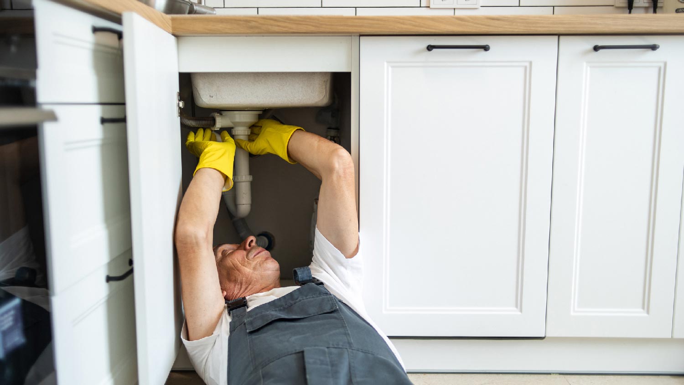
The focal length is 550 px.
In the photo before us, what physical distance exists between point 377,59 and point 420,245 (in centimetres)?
50

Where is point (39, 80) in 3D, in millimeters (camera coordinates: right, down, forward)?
(-431, -160, 789)

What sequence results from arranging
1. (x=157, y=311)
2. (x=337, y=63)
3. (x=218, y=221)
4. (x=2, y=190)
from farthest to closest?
(x=218, y=221) → (x=337, y=63) → (x=157, y=311) → (x=2, y=190)

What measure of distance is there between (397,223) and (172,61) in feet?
2.29

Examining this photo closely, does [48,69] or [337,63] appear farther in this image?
[337,63]

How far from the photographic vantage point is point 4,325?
761 millimetres

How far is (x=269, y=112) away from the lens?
181cm

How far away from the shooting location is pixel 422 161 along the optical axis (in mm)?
1445

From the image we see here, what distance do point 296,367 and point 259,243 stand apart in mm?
963

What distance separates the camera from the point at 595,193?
1.46 metres

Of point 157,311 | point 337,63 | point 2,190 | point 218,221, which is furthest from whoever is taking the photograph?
point 218,221

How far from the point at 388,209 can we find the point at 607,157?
0.59 meters

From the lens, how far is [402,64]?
1.41 metres

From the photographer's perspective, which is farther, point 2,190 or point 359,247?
point 359,247

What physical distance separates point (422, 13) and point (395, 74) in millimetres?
640

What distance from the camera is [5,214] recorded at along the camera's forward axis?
2.46 feet

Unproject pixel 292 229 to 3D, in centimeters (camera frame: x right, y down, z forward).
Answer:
(-18, 14, 202)

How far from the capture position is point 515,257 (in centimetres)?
148

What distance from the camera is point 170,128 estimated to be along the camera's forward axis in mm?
1291

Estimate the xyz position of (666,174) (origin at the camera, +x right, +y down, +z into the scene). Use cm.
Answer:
(85, -5, 145)

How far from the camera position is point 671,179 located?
1448mm

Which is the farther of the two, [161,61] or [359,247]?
[359,247]

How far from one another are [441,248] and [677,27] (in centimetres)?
80
